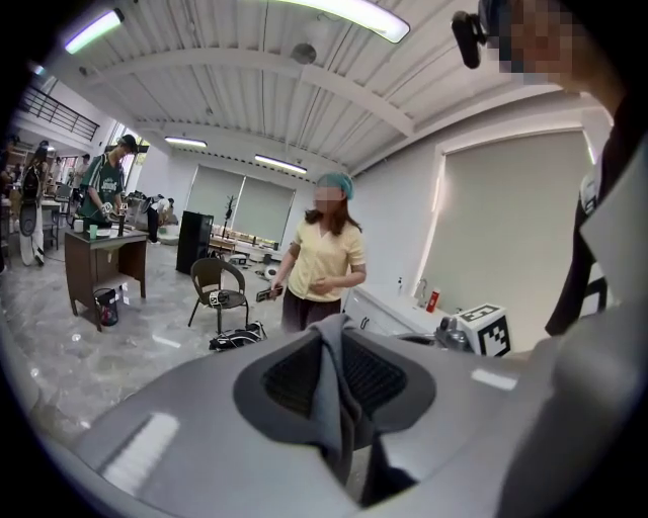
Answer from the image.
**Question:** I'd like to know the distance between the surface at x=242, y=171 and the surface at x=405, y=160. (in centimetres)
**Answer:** Estimated: 413.1 cm.

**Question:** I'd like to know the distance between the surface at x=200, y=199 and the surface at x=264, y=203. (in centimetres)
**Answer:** Estimated: 193.0 cm.

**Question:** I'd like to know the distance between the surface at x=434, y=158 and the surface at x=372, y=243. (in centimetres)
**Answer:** Estimated: 141.0 cm.

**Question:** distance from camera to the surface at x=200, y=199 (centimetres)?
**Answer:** Approximately 349.3 cm.

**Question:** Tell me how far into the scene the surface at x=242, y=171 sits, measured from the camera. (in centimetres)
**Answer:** 368.0 cm from the camera.

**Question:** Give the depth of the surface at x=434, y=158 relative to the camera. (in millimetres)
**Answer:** Looks like 1359 mm.

